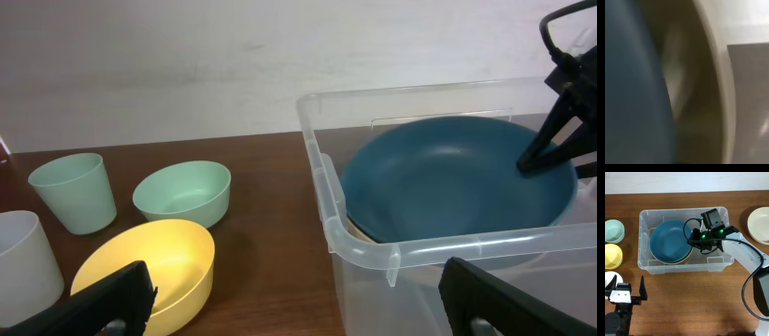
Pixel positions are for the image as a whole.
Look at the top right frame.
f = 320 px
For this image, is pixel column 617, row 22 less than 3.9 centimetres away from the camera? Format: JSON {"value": false}
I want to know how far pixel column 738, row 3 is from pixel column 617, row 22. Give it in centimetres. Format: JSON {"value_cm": 9.1}
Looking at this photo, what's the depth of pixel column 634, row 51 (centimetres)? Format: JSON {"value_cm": 7.9}
